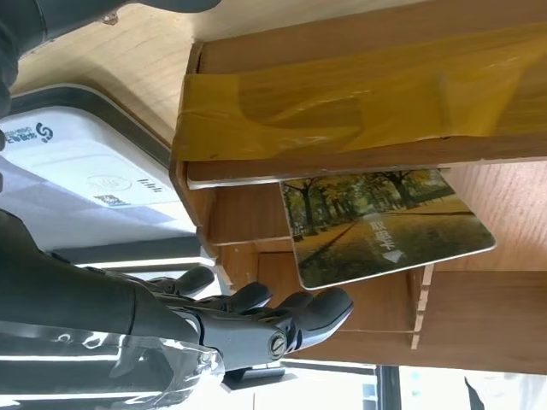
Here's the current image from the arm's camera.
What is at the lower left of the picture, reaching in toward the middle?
It is a dark robotic hand with jointed fingers.
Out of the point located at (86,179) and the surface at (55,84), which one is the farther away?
The point located at (86,179)
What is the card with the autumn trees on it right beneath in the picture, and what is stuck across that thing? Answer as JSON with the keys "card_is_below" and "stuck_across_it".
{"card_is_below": "wooden board", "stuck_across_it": "yellow-brown tape"}
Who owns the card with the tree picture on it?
The photo can't show who owns the card, so I can't tell.
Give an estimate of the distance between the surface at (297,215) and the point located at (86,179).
6.9 in
